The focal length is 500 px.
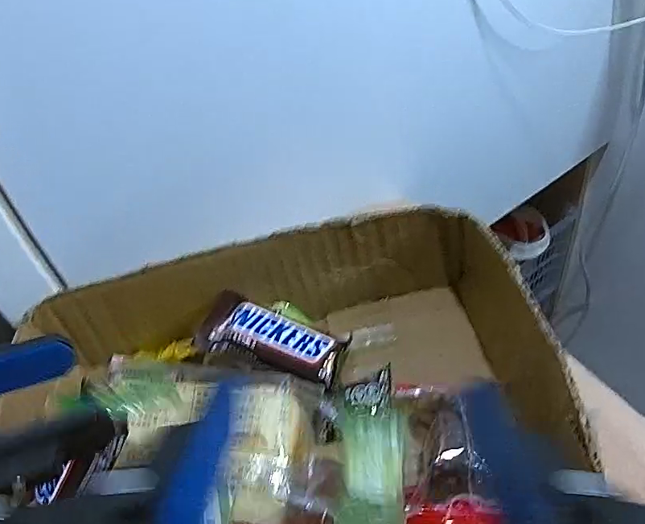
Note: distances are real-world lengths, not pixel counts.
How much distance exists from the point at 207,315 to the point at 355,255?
8.5 centimetres

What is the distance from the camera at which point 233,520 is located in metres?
0.175

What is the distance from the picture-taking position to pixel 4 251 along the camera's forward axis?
234 millimetres

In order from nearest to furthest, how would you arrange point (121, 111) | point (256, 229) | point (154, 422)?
point (154, 422) → point (121, 111) → point (256, 229)

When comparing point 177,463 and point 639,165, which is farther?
point 639,165

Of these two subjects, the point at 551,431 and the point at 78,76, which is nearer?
the point at 551,431

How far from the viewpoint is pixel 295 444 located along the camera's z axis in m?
0.203

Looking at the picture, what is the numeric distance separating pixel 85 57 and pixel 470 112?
30.6 centimetres

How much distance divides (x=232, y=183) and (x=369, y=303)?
114mm

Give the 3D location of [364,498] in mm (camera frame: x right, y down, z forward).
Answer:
(14, 80, 155)

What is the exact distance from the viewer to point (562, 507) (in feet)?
0.231

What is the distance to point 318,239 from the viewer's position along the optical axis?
259 millimetres

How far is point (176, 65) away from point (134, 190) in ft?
0.248

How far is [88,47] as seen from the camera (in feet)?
0.694

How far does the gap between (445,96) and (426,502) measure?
11.89 inches

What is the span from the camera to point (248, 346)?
238 millimetres

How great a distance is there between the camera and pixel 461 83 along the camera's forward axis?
14.51 inches

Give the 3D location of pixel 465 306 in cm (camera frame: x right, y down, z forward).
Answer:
(8.0, 2.5, 27.2)

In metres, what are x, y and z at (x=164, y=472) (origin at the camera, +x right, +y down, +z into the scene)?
(-0.030, 0.040, 0.085)

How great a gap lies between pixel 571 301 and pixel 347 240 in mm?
696

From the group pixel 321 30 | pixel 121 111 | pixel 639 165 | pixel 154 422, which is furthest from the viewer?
pixel 639 165

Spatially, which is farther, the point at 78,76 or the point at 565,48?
the point at 565,48

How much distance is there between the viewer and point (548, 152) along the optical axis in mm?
499
